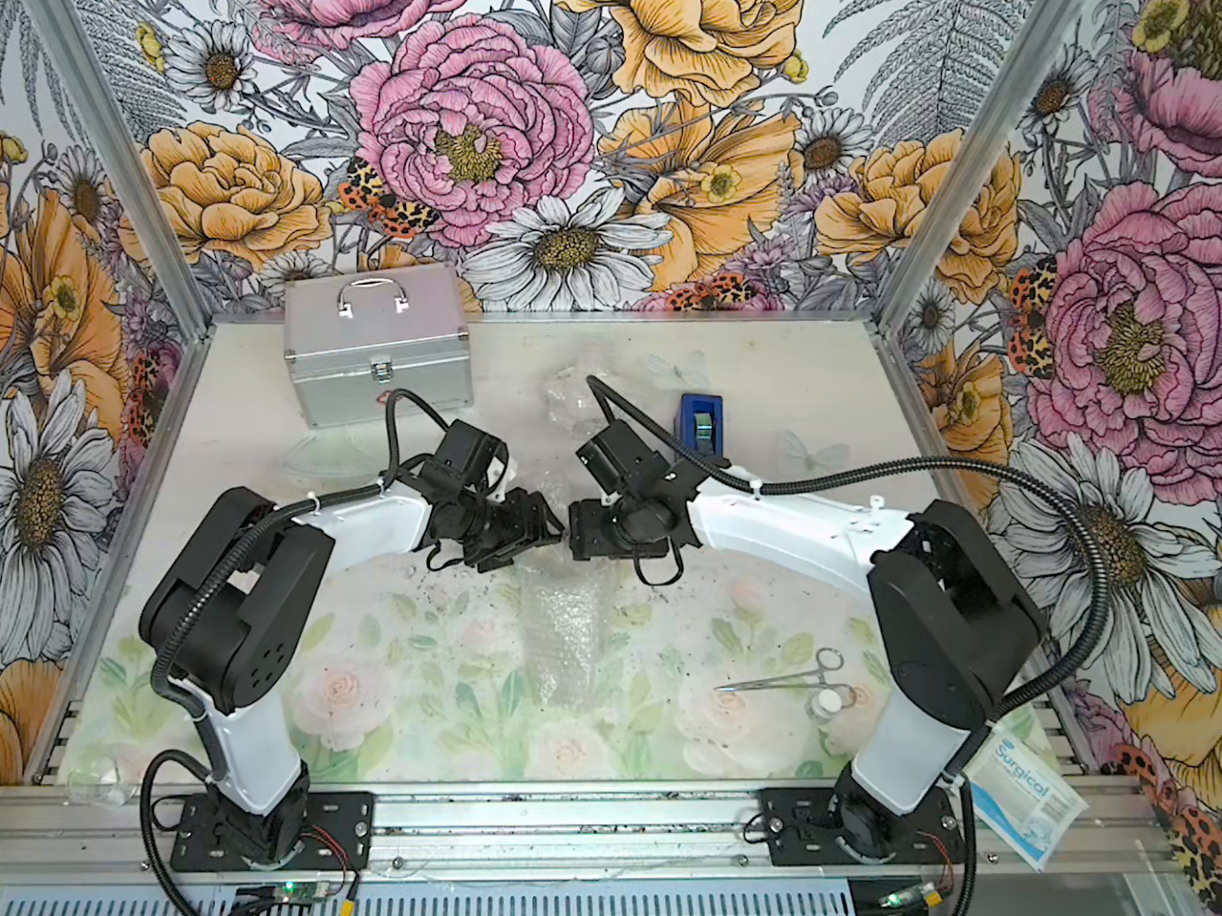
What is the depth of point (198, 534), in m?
0.518
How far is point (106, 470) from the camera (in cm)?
100.6
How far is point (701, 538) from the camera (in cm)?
64.7
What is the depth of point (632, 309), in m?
1.281
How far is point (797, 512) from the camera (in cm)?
56.7
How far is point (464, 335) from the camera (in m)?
1.002
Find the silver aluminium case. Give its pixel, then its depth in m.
(351, 341), 0.998 m
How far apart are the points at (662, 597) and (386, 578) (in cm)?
35.4
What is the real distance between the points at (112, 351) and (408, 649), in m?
0.592
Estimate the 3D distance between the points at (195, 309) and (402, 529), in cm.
76.6
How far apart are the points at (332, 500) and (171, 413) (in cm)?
70.3
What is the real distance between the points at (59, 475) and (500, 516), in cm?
55.5
